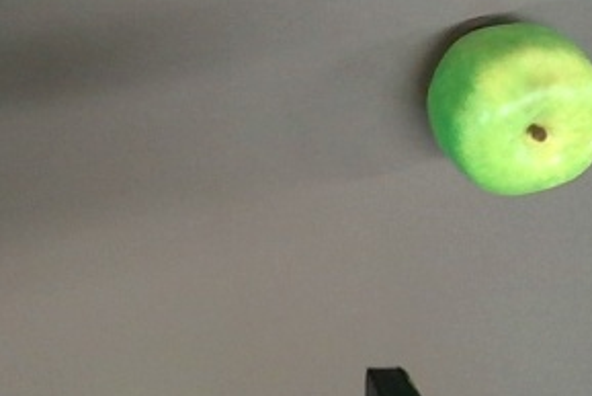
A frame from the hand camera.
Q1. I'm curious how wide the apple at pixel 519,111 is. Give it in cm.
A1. 8.3

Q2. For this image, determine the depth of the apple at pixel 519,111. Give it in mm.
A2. 357

